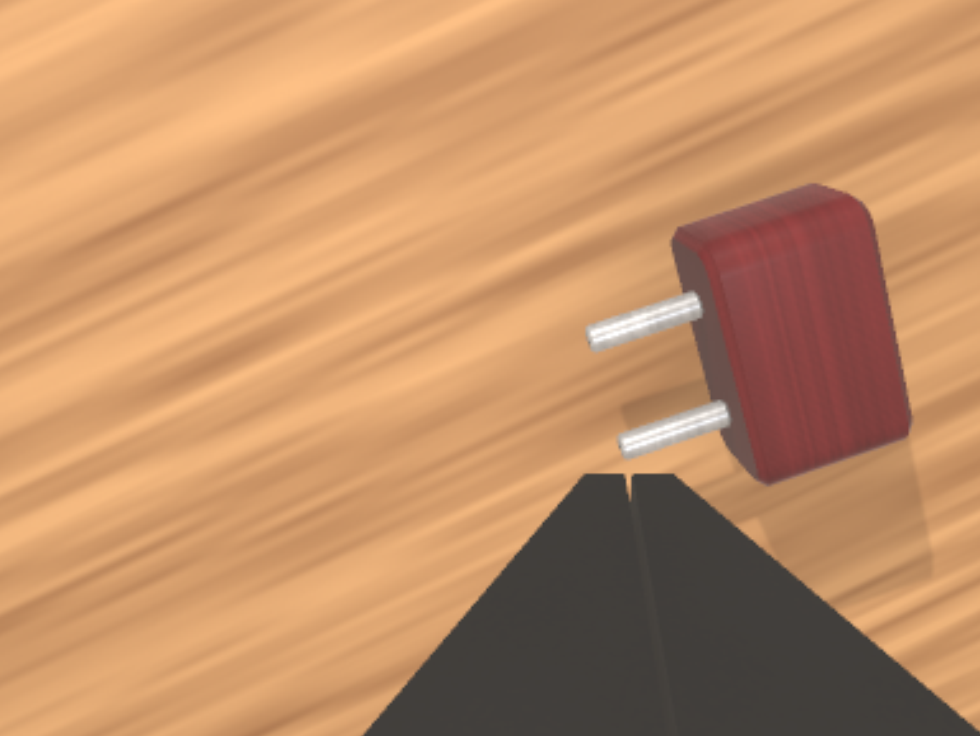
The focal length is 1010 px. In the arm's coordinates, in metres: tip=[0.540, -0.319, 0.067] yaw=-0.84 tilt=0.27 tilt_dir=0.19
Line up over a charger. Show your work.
Charger: pixel (780, 334)
Spot straight below the gripper: (546, 354)
Gap right in the image ≈ 0.031 m
Gap up in the image ≈ 0.008 m
Image right, in the arm's axes = (cos(yaw), sin(yaw)) = (cos(-0.84), sin(-0.84)) = (0.667, -0.745)
Image up, in the arm's axes = (-sin(yaw), cos(yaw)) = (0.745, 0.667)
Move = gap right * image right + gap up * image up = 0.031 * (0.667, -0.745) + 0.008 * (0.745, 0.667) = (0.027, -0.018) m
Goal = tip + move = (0.540, -0.319) + (0.027, -0.018) = (0.567, -0.337) m
Length of the move = sqrt(0.027^2 + (-0.018)^2) = 0.032 m
Lined up to begin with (within 0.02 m)? 0.032 >= 0.02, so no
